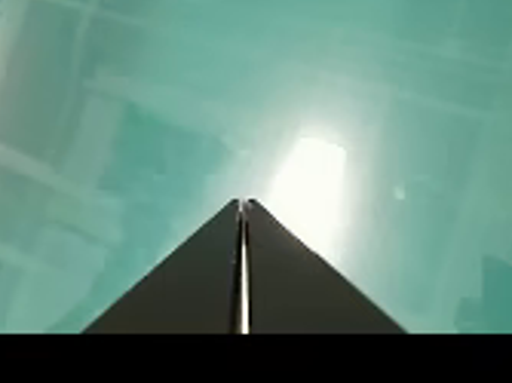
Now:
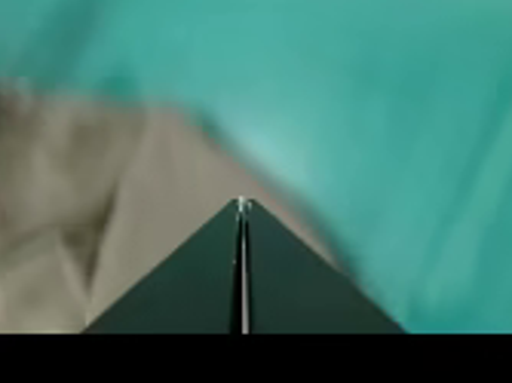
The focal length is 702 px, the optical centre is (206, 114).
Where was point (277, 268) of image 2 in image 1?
on the gripper
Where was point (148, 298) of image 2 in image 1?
on the gripper
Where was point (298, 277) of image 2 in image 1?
on the gripper
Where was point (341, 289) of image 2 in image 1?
on the gripper
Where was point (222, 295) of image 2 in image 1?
on the gripper
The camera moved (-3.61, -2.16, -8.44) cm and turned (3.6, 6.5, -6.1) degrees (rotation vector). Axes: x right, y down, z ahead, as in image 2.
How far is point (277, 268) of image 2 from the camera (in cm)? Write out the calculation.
Match in image 1: it moves with the camera, so can't triangulate
Estimated depth ≈ 13.2 cm
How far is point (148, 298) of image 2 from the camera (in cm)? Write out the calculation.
Match in image 1: it moves with the camera, so can't triangulate
Estimated depth ≈ 11.4 cm
